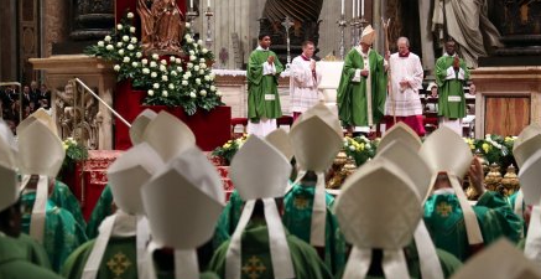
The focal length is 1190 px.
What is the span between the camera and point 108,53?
12679 millimetres

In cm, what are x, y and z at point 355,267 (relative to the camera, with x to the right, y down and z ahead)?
(24, 36, 335)

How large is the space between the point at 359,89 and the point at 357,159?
644cm

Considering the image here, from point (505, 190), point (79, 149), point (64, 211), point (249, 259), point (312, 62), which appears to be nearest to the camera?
point (249, 259)

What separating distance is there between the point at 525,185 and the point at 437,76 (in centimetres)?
1272

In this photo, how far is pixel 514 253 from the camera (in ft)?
7.70

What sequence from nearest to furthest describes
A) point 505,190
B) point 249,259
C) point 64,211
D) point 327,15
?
point 249,259
point 64,211
point 505,190
point 327,15

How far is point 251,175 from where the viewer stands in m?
4.80

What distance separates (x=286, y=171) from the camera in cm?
488

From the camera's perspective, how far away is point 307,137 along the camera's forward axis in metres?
5.62

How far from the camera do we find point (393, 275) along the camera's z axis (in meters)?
3.31

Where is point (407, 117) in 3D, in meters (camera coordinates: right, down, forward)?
(1.98, -0.32, 17.08)

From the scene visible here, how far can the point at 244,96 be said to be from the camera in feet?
60.1

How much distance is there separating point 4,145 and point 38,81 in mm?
21453

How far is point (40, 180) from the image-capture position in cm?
583

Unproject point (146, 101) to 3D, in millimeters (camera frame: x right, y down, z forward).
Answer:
(-1318, -409, 12730)

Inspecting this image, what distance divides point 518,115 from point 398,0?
9870 mm

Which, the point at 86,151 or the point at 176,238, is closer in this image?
the point at 176,238

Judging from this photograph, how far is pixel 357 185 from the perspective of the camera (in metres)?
3.52

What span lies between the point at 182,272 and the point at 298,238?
1788 millimetres

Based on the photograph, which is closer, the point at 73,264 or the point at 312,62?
the point at 73,264

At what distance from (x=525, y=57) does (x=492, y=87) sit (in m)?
0.63

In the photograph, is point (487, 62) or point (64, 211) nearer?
point (64, 211)
